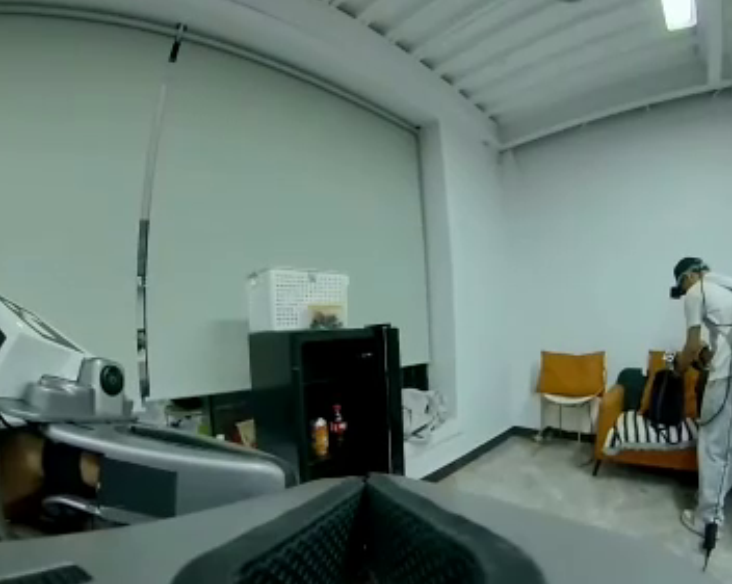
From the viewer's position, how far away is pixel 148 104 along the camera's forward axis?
1.173 m

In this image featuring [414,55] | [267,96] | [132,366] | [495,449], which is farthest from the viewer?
[495,449]

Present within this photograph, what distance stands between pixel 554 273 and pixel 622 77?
176.8 cm

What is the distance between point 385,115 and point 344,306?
66.89 inches

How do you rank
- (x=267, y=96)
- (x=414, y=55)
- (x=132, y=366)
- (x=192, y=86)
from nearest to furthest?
(x=132, y=366) < (x=192, y=86) < (x=267, y=96) < (x=414, y=55)

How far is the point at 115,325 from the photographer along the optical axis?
3.427 ft

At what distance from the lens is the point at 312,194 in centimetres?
171.7

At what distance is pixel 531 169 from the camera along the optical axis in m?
2.701

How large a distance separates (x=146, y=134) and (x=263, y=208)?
0.650 m

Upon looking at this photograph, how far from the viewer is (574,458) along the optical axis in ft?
6.277

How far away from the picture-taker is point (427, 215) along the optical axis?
230.4cm

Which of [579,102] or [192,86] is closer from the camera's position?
[192,86]

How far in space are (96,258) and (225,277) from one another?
548mm

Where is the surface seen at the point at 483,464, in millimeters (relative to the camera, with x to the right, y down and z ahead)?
(880, 1279, 2059)

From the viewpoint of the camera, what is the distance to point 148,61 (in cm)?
116.3

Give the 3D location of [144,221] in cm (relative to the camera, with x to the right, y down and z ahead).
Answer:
(-92.6, -30.9, 115.7)

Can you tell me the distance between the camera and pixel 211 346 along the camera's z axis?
1.275m

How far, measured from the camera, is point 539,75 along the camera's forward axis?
2058 millimetres

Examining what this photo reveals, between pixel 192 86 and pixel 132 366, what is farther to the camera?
pixel 192 86

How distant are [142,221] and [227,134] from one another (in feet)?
1.996

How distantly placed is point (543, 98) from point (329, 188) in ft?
7.015

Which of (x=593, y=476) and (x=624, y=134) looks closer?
(x=593, y=476)

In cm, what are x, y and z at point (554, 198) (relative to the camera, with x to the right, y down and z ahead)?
(168.6, -86.3, 254.6)
